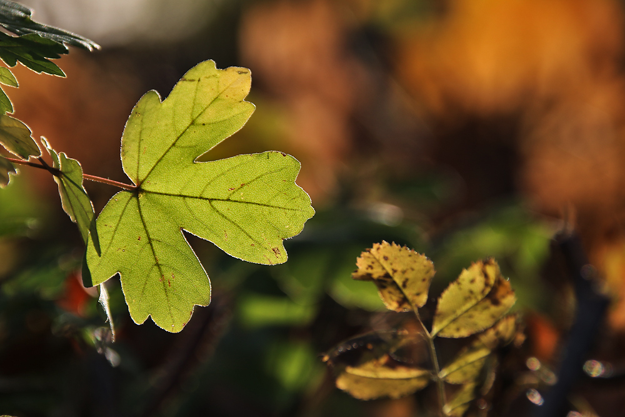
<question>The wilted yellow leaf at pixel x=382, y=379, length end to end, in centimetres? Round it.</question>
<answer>2cm.</answer>
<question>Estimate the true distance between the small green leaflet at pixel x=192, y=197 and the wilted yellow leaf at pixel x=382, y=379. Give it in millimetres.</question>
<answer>57mm.</answer>
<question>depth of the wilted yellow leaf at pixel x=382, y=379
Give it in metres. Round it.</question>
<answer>0.14m.</answer>
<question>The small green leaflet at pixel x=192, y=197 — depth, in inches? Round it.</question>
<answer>5in.</answer>
